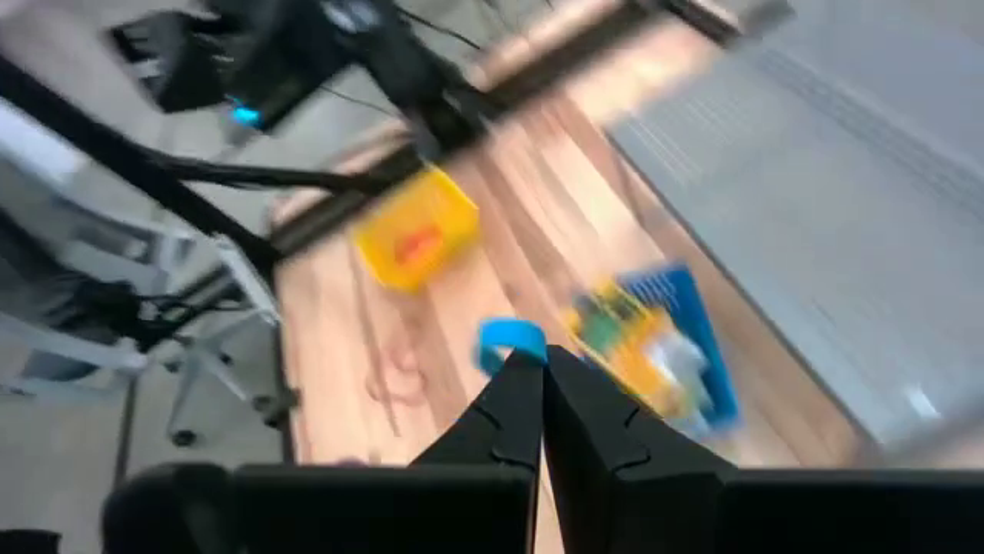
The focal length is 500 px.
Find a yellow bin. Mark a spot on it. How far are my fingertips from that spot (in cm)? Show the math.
Where the fingertips would meet: pixel (540, 364), depth ≈ 10.9 cm
Yellow bin: pixel (418, 228), depth ≈ 71.2 cm
Forward = object depth − fingertip depth = 71.2 − 10.9 = 60.3 cm
Right of the fingertips ≈ -11.5 cm
Down from the fingertips ≈ -9.1 cm
Total distance = √(forward² + right² + down²) = √(60.3² + (-11.5)² + (-9.1)²) = 62.1 cm
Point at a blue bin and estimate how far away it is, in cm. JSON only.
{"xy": [664, 285], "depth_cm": 47.4}
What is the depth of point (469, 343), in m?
0.58
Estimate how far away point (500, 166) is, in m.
0.71
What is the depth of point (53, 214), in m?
1.43
